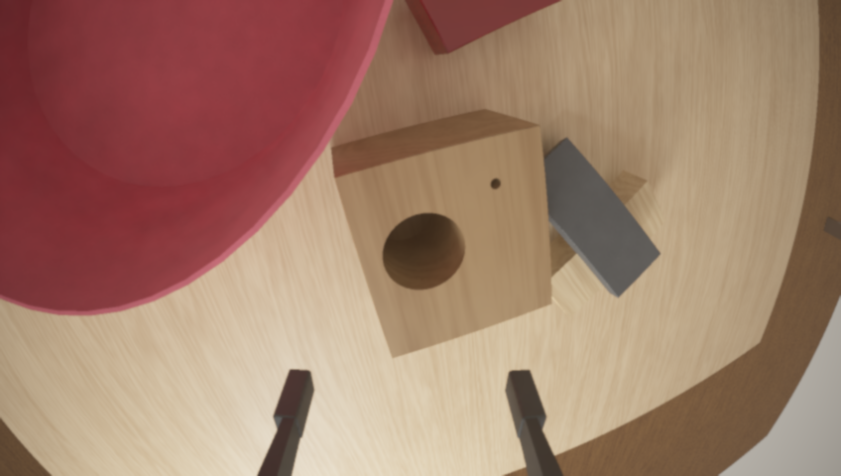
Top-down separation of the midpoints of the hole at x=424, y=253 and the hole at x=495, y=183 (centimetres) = 5
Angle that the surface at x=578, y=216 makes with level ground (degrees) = 26
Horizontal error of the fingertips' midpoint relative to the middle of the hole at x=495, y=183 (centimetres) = 7
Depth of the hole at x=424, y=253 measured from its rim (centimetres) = 6
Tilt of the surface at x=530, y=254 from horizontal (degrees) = 0
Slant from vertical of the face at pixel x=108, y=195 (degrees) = 5
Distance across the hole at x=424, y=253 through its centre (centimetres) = 4
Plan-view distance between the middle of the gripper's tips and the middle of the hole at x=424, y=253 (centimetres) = 3
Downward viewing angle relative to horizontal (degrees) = 63
